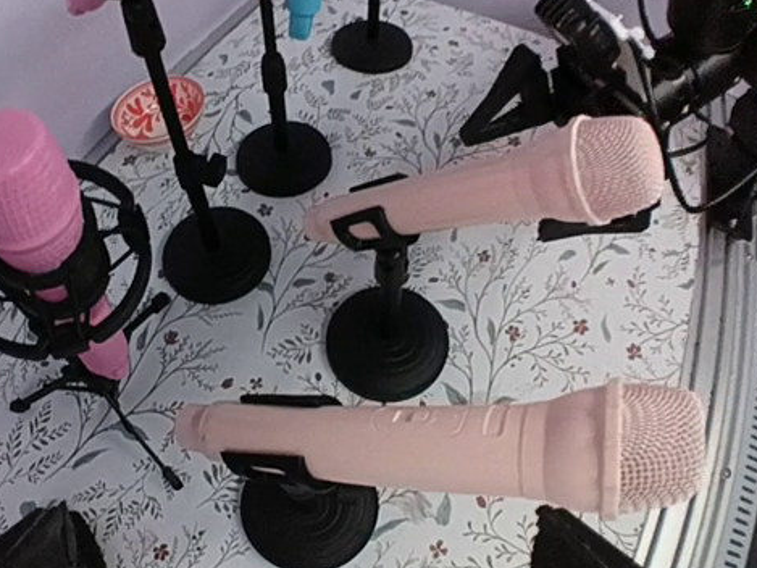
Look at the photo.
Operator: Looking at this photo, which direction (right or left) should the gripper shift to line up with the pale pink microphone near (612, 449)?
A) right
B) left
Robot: A)
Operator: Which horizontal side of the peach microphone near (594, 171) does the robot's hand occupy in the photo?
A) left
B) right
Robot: A)
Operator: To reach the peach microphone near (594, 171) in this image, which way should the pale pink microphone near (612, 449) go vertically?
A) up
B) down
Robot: A)
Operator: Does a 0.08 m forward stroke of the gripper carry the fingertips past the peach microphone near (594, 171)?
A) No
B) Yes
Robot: A)
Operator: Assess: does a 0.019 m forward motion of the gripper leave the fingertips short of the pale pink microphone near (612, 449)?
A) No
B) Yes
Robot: B)
